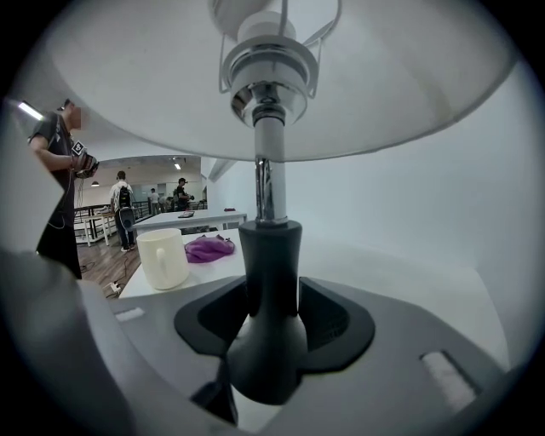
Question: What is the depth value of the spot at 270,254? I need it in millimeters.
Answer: 72 millimetres

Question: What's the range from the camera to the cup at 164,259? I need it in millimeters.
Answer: 152 millimetres

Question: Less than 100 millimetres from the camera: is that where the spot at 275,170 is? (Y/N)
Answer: Y

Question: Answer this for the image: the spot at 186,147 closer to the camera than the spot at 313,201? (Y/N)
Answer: Y

